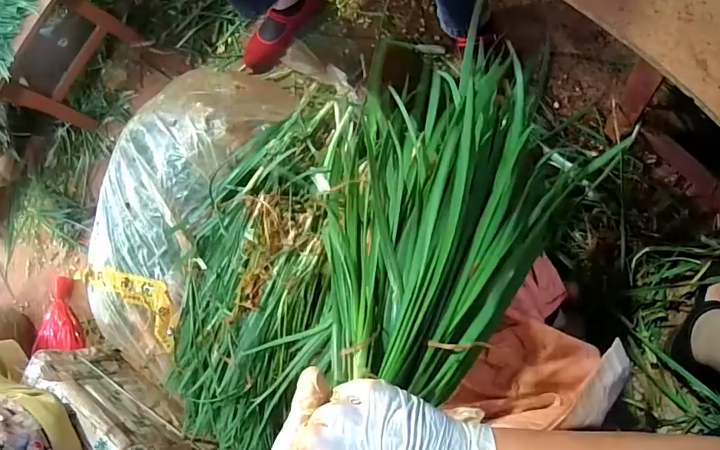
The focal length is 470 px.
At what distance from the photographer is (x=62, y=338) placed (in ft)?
3.446

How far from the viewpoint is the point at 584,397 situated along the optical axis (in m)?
0.390

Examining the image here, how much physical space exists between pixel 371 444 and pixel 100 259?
76.6 centimetres

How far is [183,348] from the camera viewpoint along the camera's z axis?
2.530 feet

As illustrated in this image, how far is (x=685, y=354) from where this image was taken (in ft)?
2.018

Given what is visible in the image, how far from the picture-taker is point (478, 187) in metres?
0.404

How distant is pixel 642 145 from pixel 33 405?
1.190m

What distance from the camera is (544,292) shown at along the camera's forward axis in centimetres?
47.4

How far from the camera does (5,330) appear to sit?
1052 mm

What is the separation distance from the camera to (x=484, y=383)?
38.7 centimetres

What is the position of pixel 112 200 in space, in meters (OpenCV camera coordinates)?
(-0.463, -0.062, 0.804)

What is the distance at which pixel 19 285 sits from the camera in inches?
47.89

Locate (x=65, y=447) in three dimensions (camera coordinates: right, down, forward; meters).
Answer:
(-0.523, 0.369, 0.644)

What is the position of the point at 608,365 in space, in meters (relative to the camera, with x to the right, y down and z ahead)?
(0.278, 0.143, 0.453)
